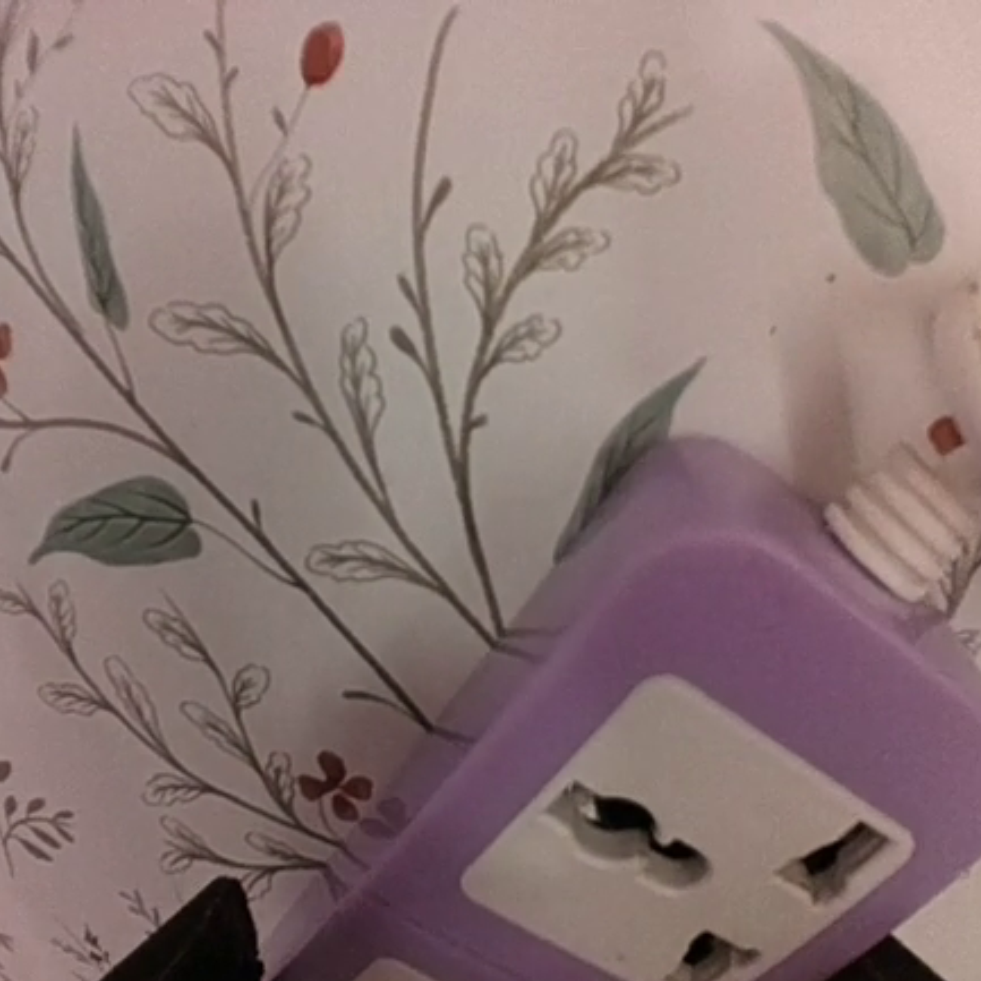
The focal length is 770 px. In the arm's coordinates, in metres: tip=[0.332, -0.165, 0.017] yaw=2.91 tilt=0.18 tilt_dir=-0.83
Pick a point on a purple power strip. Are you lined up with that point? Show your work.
Purple power strip: at (710, 578)
Going straight down, the gripper lands at: (521, 931)
Offset right in the picture ~ 0.017 m
Offset up in the picture ~ 0.057 m
Picture right, in the arm's axes = (cos(yaw), sin(yaw)) = (cos(2.91), sin(2.91)) = (-0.973, 0.230)
Picture up, in the arm's axes = (-sin(yaw), cos(yaw)) = (-0.230, -0.973)
Move = offset right * picture right + offset up * picture up = 0.017 * (-0.973, 0.230) + 0.057 * (-0.230, -0.973) = (-0.030, -0.052) m
New position = tip + move = (0.332, -0.165) + (-0.030, -0.052) = (0.302, -0.217) m
Distance to move = sqrt((-0.030)**2 + (-0.052)**2) = 0.060 m
Lined up (within 0.02 m)? 0.060 >= 0.02, so no
